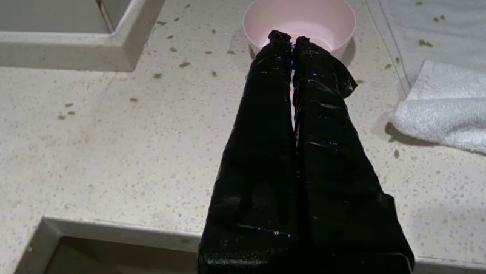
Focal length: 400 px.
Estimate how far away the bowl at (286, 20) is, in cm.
42.9
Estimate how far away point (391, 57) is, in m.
0.430
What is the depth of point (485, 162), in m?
0.338
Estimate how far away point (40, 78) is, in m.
0.444
